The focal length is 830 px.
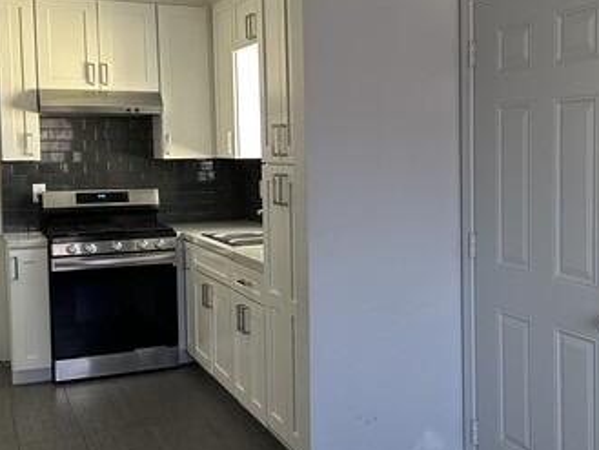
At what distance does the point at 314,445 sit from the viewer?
10.2 ft

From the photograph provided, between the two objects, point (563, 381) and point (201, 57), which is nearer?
point (563, 381)

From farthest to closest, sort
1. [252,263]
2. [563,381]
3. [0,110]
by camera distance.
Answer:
[0,110]
[252,263]
[563,381]

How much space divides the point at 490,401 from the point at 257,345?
122 centimetres

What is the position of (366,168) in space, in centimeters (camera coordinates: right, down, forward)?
(25, -21, 307)

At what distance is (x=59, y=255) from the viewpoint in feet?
16.2

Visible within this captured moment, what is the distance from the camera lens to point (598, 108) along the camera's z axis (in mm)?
2476

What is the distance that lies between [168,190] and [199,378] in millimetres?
1418

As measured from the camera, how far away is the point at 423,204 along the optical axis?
3159 mm

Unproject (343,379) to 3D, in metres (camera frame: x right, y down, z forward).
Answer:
(0.17, 0.58, 3.11)

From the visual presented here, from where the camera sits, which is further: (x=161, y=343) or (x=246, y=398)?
(x=161, y=343)

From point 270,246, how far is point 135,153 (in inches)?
99.4

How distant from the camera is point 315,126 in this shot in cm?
299

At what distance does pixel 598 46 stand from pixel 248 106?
110 inches

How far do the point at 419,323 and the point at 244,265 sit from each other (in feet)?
3.53

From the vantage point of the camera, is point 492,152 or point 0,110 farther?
point 0,110

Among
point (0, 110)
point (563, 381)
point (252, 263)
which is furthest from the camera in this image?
point (0, 110)

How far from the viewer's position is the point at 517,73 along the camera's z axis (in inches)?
112

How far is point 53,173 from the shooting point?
564cm

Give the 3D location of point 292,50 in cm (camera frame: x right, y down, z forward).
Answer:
(-2, -65, 307)

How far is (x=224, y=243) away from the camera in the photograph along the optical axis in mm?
4469

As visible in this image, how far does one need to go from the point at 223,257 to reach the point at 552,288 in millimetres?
2053

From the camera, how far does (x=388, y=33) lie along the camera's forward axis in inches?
121
